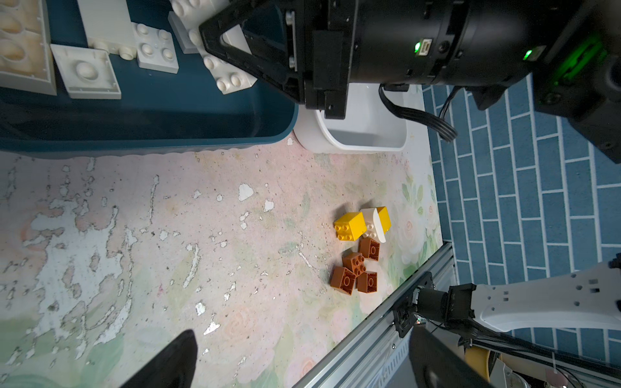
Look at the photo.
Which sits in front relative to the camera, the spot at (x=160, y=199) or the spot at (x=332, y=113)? The spot at (x=332, y=113)
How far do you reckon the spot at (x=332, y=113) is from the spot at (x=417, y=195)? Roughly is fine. 0.54 m
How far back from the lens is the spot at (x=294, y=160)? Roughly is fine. 0.31 m
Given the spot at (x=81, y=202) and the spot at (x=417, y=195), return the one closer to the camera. The spot at (x=81, y=202)
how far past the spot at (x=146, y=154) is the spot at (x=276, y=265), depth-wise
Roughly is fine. 0.08 m
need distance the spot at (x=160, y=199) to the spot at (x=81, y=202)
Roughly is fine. 0.05 m
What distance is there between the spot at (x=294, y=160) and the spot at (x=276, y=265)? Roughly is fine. 0.14 m
